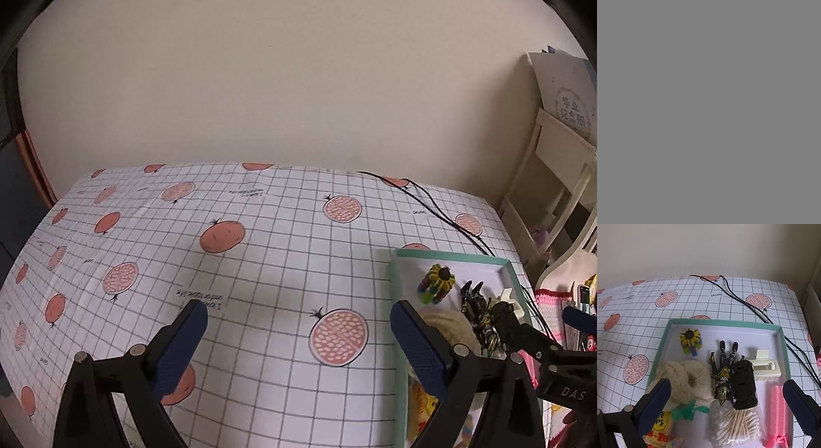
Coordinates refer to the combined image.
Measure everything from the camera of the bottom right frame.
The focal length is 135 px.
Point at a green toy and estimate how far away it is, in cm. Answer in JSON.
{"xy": [688, 412], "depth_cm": 16.4}
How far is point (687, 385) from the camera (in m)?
0.168
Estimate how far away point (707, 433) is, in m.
0.173
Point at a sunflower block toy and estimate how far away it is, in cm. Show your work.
Pixel: (690, 340)
Endpoints: (681, 345), (701, 340)
Span in the image = sqrt((701 - 681)^2 + (345 - 340)^2) = 21 px
Physical span ≈ 3.5 cm
Depth = focal length * physical span / span in the image = 135 * 3.5 / 21 = 22.5 cm
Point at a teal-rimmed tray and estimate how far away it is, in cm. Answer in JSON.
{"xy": [781, 339], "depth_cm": 24.9}
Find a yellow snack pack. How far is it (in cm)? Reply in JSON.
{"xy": [660, 431], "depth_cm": 14.1}
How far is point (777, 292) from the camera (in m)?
0.367
